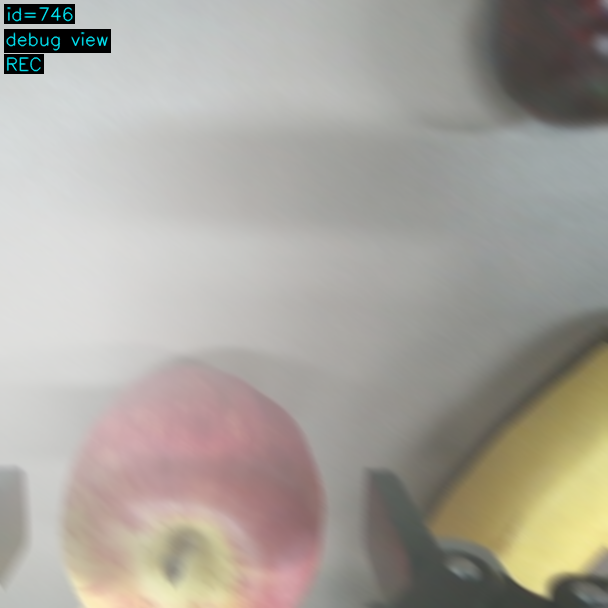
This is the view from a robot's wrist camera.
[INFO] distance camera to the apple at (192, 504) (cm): 13.6
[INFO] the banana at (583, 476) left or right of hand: right
